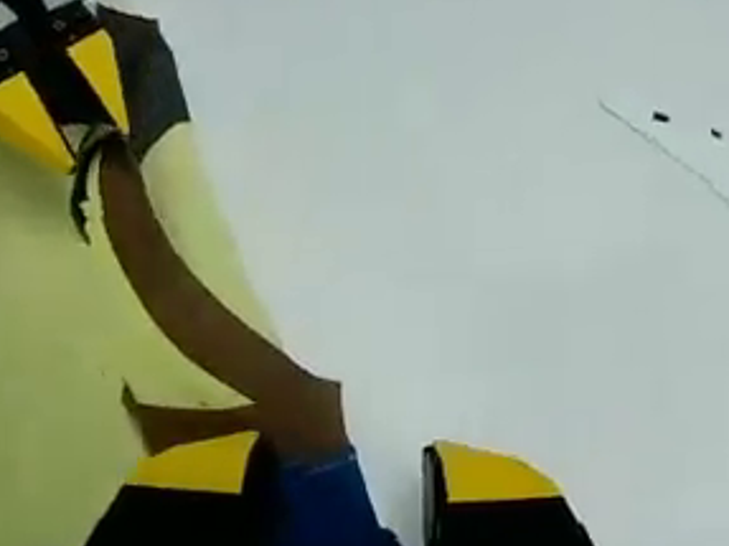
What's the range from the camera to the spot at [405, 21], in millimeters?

308

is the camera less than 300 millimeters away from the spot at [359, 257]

Yes.

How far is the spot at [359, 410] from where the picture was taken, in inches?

5.8

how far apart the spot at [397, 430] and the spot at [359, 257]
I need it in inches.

2.5

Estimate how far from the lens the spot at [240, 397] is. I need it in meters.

0.145

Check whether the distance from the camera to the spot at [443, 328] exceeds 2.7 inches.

Yes.

